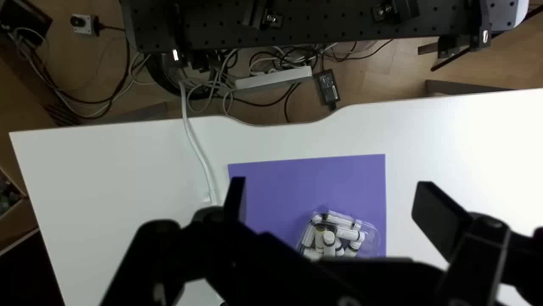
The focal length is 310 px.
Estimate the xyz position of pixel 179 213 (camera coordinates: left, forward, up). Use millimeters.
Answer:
(210, 699, -132)

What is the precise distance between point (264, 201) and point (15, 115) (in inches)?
47.39

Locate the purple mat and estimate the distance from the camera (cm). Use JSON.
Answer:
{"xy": [305, 187], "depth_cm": 65.9}

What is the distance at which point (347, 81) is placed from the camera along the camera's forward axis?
1320 millimetres

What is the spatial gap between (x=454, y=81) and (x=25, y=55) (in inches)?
72.31

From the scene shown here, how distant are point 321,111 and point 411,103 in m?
0.761

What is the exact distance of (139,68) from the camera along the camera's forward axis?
1.355 meters

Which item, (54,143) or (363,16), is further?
(54,143)

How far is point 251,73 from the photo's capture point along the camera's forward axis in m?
1.300

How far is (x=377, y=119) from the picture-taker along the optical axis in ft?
2.000

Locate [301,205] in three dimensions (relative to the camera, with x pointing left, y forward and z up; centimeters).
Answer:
(-6.2, 67.0, -11.1)

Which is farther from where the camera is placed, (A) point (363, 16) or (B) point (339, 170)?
(B) point (339, 170)

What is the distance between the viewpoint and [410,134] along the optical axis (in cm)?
61.4

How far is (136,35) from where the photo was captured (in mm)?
568

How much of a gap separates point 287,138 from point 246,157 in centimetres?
9.5

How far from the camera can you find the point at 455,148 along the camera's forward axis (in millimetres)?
615

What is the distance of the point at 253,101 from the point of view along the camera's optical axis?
1346 mm
